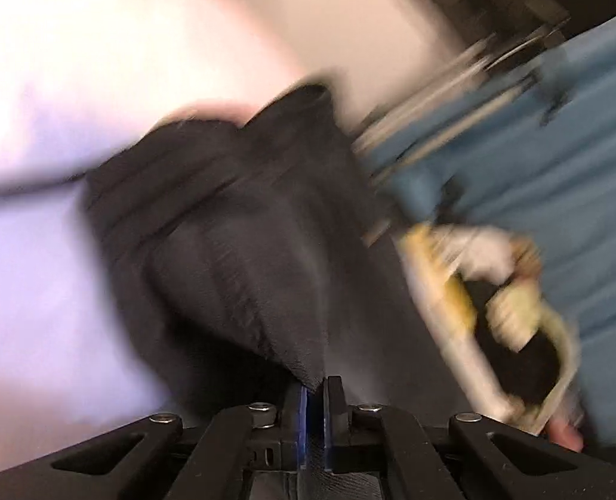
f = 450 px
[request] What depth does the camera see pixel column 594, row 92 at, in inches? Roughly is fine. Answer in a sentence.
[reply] Measured from the camera, pixel column 594, row 92 is 47 inches away.
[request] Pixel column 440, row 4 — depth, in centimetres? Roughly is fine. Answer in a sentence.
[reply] Pixel column 440, row 4 lies at roughly 142 centimetres from the camera.
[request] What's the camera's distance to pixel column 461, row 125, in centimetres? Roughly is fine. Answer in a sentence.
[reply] Pixel column 461, row 125 is at a depth of 113 centimetres.
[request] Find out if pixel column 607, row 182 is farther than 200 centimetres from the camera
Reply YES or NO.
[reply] NO
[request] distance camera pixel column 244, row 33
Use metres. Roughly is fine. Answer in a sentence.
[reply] Pixel column 244, row 33 appears at a camera distance of 0.49 metres.
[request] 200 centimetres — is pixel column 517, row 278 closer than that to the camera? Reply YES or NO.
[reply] YES
